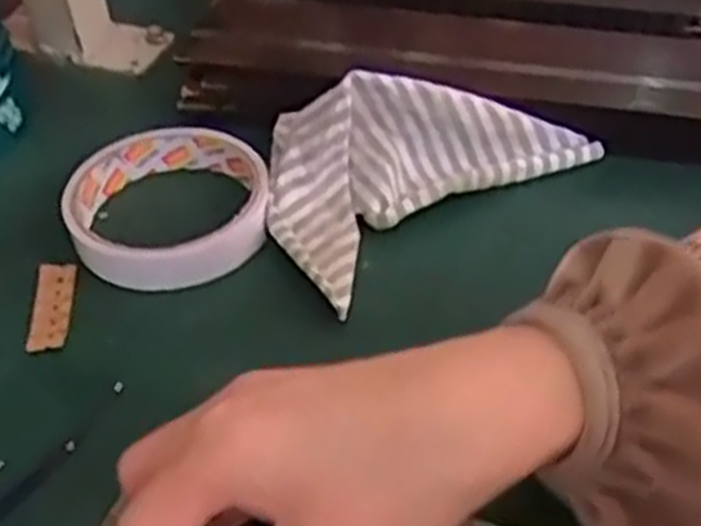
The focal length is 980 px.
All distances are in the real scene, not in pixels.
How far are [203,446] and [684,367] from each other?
0.420ft

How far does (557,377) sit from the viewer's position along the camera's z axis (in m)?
0.256

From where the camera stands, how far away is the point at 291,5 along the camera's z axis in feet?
1.772

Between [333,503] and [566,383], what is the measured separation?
6.9 cm

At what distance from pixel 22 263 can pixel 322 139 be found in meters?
0.139

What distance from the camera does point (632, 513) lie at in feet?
0.862

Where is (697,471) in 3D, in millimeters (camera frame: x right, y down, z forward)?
(91, 54, 246)

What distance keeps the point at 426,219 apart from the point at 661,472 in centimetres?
21.1

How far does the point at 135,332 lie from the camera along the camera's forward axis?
0.404 m

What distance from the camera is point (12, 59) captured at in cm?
51.6

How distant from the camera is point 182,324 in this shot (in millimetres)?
409

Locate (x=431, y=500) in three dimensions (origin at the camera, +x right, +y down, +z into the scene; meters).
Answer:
(0.021, 0.062, 0.249)

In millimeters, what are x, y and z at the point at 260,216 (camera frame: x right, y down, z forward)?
(-39, -19, 437)

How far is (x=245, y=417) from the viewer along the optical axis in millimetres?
258

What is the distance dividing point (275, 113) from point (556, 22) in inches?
5.87

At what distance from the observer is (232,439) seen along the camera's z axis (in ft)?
0.840

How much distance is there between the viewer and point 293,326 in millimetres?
396

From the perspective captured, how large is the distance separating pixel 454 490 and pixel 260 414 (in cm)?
5.5
